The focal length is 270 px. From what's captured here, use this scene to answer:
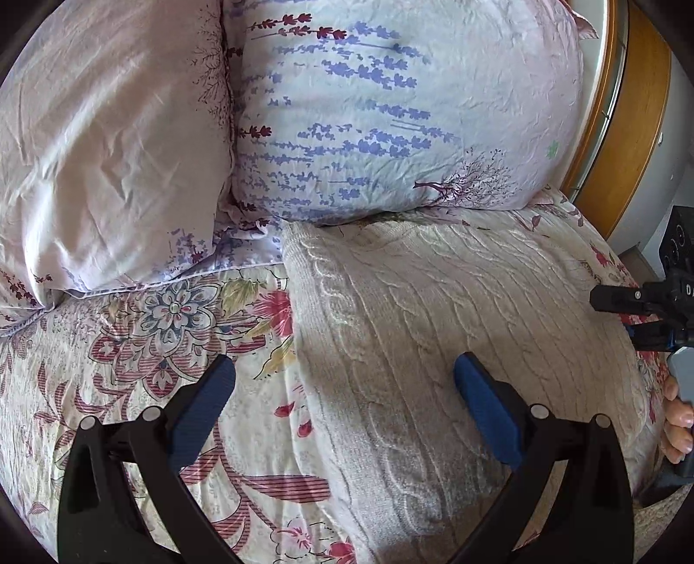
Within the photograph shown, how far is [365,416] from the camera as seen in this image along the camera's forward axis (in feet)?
0.291

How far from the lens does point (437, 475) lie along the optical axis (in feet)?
0.233

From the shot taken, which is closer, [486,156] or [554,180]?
[486,156]

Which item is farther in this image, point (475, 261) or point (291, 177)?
point (291, 177)

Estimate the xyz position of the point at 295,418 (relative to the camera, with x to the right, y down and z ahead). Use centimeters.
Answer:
(-2.8, 7.7, 13.7)

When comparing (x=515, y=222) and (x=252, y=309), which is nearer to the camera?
(x=252, y=309)

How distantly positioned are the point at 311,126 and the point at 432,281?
133 mm

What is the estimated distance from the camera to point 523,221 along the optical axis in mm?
291

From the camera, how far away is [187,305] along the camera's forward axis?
0.177 m

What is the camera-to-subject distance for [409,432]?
0.083 meters

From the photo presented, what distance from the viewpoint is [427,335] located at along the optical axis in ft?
0.376

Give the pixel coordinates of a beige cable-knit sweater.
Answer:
(456,311)

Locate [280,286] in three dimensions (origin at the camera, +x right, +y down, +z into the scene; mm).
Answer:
(-49, 2, 198)

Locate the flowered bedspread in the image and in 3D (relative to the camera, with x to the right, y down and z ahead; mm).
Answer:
(172, 326), at (-127, 32, 165)

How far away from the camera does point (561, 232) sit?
289mm

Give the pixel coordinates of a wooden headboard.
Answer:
[628,130]

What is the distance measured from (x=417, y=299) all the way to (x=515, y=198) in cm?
23.2

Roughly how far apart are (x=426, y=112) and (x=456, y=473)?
0.212 meters

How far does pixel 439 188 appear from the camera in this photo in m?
0.224

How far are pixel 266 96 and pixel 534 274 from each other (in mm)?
226
